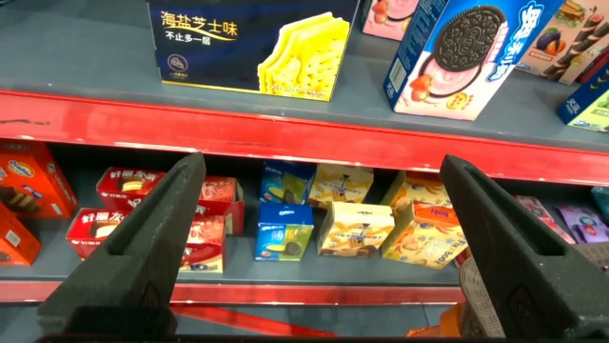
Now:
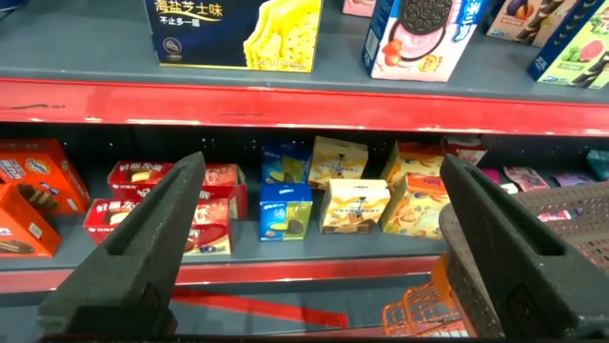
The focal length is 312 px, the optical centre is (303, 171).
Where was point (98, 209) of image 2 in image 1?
[84, 219]
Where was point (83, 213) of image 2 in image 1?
[68, 220]
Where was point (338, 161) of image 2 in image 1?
[341, 181]
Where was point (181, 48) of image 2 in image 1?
[187, 66]
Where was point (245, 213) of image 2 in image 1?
[241, 229]
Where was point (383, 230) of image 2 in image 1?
[383, 255]
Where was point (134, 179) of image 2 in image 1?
[125, 188]
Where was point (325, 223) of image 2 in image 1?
[324, 246]
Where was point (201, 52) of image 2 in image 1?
[209, 73]
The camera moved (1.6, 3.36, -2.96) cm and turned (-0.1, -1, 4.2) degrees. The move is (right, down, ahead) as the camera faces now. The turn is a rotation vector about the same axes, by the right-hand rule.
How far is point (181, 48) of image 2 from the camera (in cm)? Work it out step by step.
Same point in image 1: (187, 66)
Lens distortion: small
Corrected for the turn = (187, 66) rotated by (0.1, 1, -4.2) degrees = (186, 75)
Shift in y = 75 - 48 = 27 px
Pixels from centre = 75 - 171 = -96 px
Depth = (focal length · move down - pixels from centre · move ahead) / shift = (312 · 3.36 - (-96) · (-2.96)) / 27 = (1048.32 - 284.16) / 27 = 764.16 / 27 = 28.3 cm
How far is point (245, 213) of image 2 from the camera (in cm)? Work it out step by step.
Same point in image 1: (241, 229)
Lens distortion: small
Corrected for the turn = (241, 229) rotated by (0.1, 1, -4.2) degrees = (251, 232)
Shift in y = 232 - 213 = 19 px
Pixels from centre = 232 - 171 = 61 px
Depth = (focal length · move down - pixels from centre · move ahead) / shift = (312 · 3.36 - 61 · (-2.96)) / 19 = (1048.32 - (-180.56)) / 19 = 1228.88 / 19 = 64.7 cm
